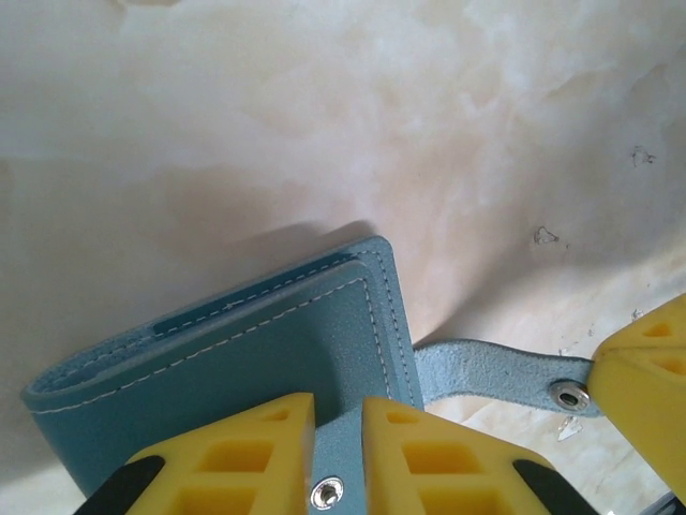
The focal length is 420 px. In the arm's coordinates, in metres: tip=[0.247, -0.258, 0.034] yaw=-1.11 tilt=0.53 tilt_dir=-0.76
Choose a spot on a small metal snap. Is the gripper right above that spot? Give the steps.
Small metal snap: pixel (327, 491)
Where the gripper would land: (332, 407)
Offset right in the picture ~ -0.002 m
Offset up in the picture ~ -0.024 m
Picture right, in the arm's axes = (cos(yaw), sin(yaw)) = (cos(-1.11), sin(-1.11)) = (0.445, -0.896)
Picture up, in the arm's axes = (-sin(yaw), cos(yaw)) = (0.896, 0.445)
Move = offset right * picture right + offset up * picture up = -0.002 * (0.445, -0.896) + (-0.024) * (0.896, 0.445) = (-0.022, -0.009) m
Target = tip + move = (0.247, -0.258) + (-0.022, -0.009) = (0.225, -0.267) m
Length of the move = sqrt((-0.022)**2 + (-0.009)**2) = 0.024 m
Lined up (within 0.02 m)? 0.024 >= 0.02, so no
